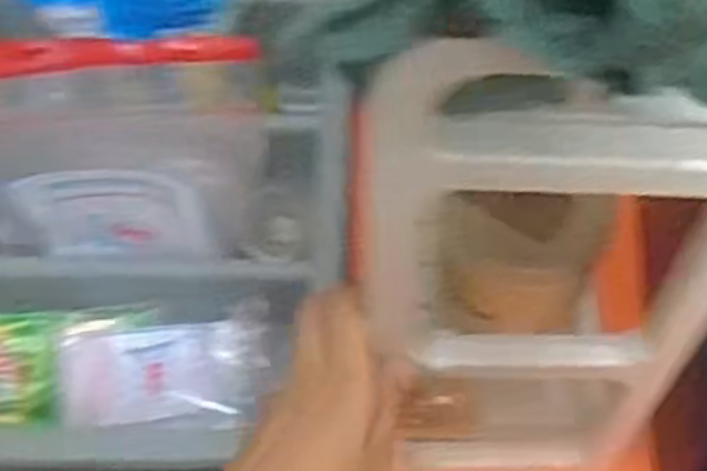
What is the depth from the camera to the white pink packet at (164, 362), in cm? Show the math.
Opposite edges: (57, 376), (271, 365)
Physical size parallel to the image plane: about 14.0 cm
Size in pixels = sqrt((271 - 57)^2 + (376 - 365)^2) = 214 px
Focal length: about 1000 px
Distance = focal length * physical size / size in pixels = 1000 * 14.0 / 214 = 65.4 cm
